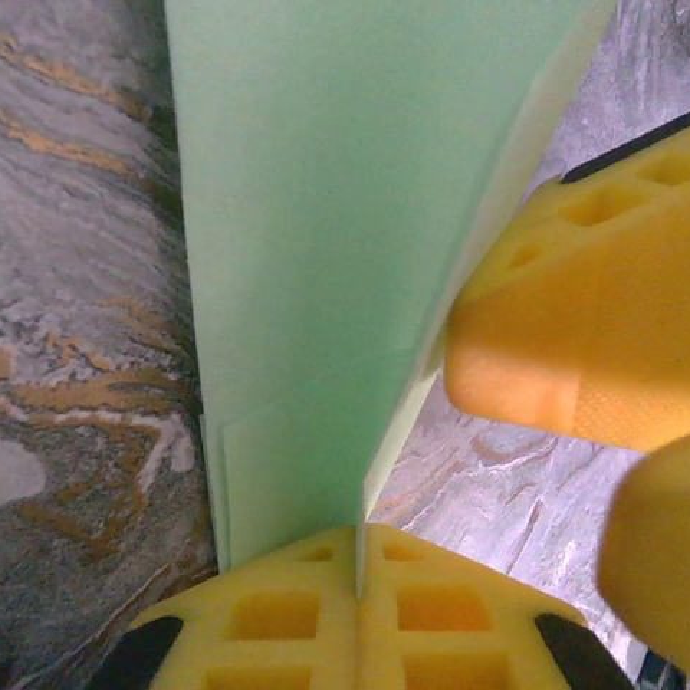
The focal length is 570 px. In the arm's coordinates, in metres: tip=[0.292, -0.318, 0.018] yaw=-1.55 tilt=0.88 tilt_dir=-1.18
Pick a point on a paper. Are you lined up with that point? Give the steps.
Paper: at (311, 214)
Where the gripper would land if lowered vertically: (334, 548)
Offset right in the picture ≈ -0.011 m
Offset up in the picture ≈ 0.054 m
Picture right, in the arm's axes = (cos(yaw), sin(yaw)) = (cos(-1.55), sin(-1.55)) = (0.021, -1.000)
Picture up, in the arm's axes = (-sin(yaw), cos(yaw)) = (1.000, 0.021)
Move = offset right × picture right + offset up × picture up = -0.011 × (0.021, -1.000) + 0.054 × (1.000, 0.021) = (0.054, 0.012) m
Goal = tip + move = (0.292, -0.318) + (0.054, 0.012) = (0.346, -0.306) m
Length of the move = √(0.054² + 0.012²) = 0.055 m
Lined up (within 0.02 m)? 0.055 ≥ 0.02, so no
